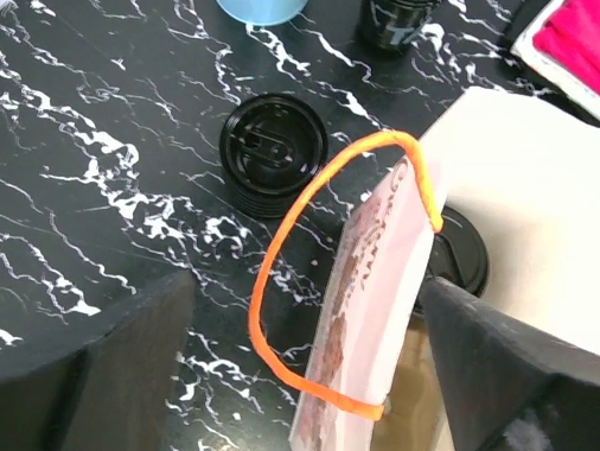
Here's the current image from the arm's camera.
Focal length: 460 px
Estimate the straight-line distance from the gripper tips to the orange handle.
Options: 50 centimeters | 12 centimeters | 25 centimeters | 6 centimeters
6 centimeters

In this picture, the black lid at x=275, y=145 is left of the gripper or right?
Options: left | right
left

The black lid at x=275, y=145 — how far ahead of the fingertips along the approach axis?
Options: 11 centimeters | 46 centimeters | 23 centimeters | 94 centimeters
23 centimeters

